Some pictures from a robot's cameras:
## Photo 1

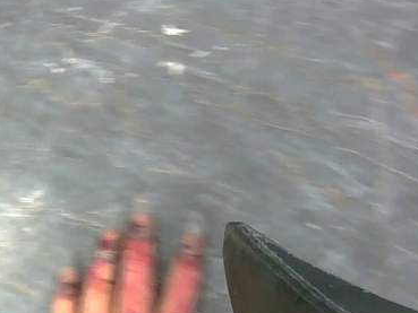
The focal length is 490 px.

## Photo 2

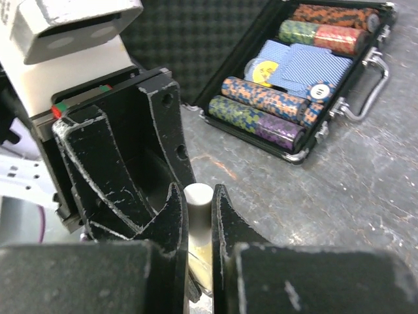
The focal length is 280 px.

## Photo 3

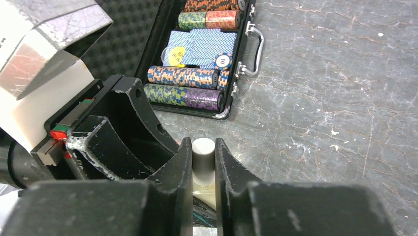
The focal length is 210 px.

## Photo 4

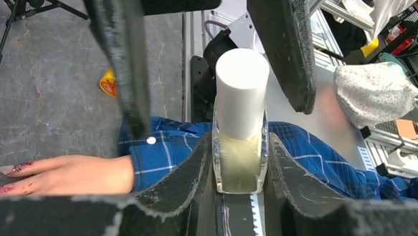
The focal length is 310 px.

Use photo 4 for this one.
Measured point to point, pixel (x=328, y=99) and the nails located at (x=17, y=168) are 709 millimetres apart.
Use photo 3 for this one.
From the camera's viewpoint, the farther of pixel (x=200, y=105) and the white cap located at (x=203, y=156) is pixel (x=200, y=105).
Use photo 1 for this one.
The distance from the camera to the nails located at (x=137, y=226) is 265 millimetres.
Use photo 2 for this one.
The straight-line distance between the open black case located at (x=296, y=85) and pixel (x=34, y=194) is 425 millimetres.
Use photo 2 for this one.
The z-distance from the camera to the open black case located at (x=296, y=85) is 460 millimetres.
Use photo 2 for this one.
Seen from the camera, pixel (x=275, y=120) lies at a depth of 427 millimetres.
